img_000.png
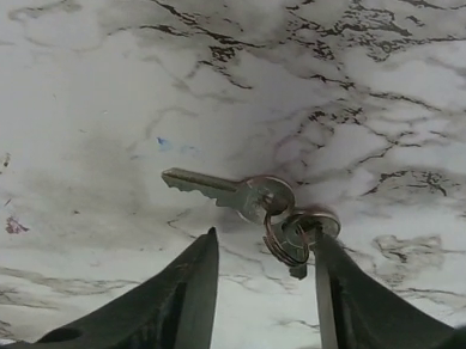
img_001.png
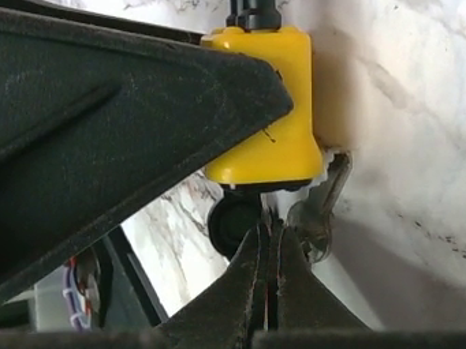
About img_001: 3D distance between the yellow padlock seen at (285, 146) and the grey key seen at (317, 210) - 33 millimeters
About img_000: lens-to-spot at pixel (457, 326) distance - 207 millimeters
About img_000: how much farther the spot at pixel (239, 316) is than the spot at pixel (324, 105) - 82 millimeters
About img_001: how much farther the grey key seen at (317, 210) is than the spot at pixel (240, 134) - 32 millimeters
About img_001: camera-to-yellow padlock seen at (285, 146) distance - 122 millimeters
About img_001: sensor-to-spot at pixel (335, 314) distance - 85 millimeters
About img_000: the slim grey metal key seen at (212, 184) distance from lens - 142 millimeters
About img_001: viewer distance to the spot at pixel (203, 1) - 209 millimeters
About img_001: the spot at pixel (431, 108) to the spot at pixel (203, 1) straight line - 122 millimeters
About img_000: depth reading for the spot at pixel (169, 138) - 131 millimeters
